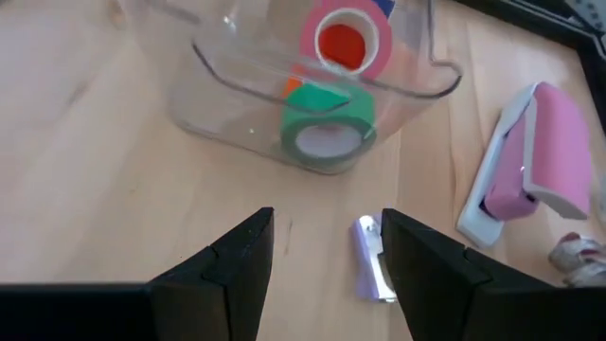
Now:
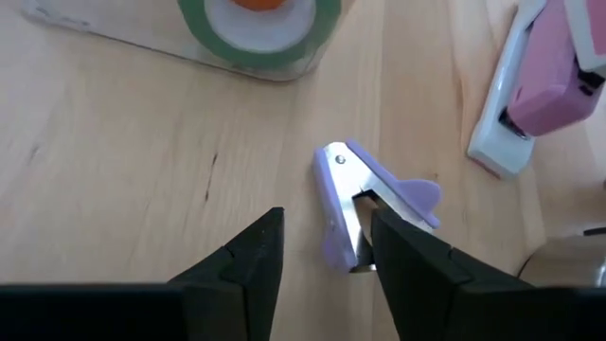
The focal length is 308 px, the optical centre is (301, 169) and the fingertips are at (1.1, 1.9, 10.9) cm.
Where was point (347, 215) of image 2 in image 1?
[374, 265]
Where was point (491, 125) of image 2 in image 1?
[474, 208]
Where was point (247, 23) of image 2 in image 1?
[317, 143]
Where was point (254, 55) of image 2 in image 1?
[317, 158]
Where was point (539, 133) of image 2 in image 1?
[505, 219]
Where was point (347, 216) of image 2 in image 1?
[374, 265]
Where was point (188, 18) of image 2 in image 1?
[283, 136]
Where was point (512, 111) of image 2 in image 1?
[487, 202]
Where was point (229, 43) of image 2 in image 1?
[304, 153]
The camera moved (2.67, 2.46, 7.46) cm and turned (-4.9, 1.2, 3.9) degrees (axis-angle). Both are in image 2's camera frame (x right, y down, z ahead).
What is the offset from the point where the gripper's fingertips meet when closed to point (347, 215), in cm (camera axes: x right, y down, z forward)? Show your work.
Match in image 1: (374, 265)
Lens distortion: small
With the camera's turn undone = (374, 265) rotated by (4.9, -1.2, -3.9) degrees = (371, 232)
Disparity in x = 371 - 347 = 24 px
Pixels from centre = 371 - 301 = 70 px
Depth = (focal length × move right - pixels from centre × move ahead) / disparity = (308 × 2.67 - 70 × 7.46) / 24 = (822.36 - 522.2) / 24 = 300.16 / 24 = 12.5 cm
Right of the camera = (x - centre x) × depth / focal length = (347 - 301) × 12.5 / 308 = 1.9 cm
Down from the camera = (y - centre y) × depth / focal length = (215 - 169) × 12.5 / 308 = 1.9 cm
Offset = (right, down, depth) - fingertips = (1.9, 1.9, 12.5) - (1.1, 1.9, 10.9) = (0.8, 0.0, 1.6) cm
Between the fingers? maybe
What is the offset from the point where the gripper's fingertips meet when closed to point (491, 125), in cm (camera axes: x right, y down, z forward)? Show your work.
Match in image 1: (474, 208)
Lens distortion: small
With the camera's turn undone = (474, 208) rotated by (4.9, -1.2, -3.9) degrees = (466, 170)
Disparity in y = 170 - 125 = 45 px
Pixels from centre = 170 - 169 = 1 px
Depth = (focal length × move down - pixels from centre × move ahead) / disparity = (308 × 2.46 - 1 × 7.46) / 45 = (757.68 - 7.46) / 45 = 750.22 / 45 = 16.7 cm
Right of the camera = (x - centre x) × depth / focal length = (491 - 301) × 16.7 / 308 = 10.3 cm
Down from the camera = (y - centre y) × depth / focal length = (125 - 169) × 16.7 / 308 = -2.4 cm
Offset = (right, down, depth) - fingertips = (10.3, -2.4, 16.7) - (1.1, 1.9, 10.9) = (9.2, -4.3, 5.8) cm
Between the fingers? no
